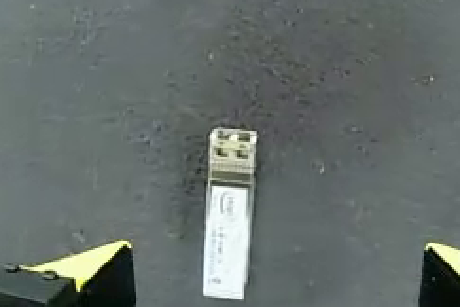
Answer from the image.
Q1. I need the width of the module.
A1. ~15 mm

